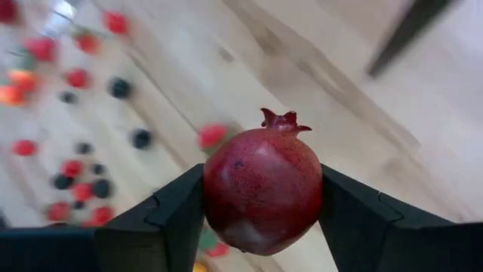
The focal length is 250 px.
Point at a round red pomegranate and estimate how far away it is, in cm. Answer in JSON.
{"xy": [262, 191], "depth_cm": 7.7}
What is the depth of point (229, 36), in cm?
25.5
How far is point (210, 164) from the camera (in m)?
0.090
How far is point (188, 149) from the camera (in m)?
0.277
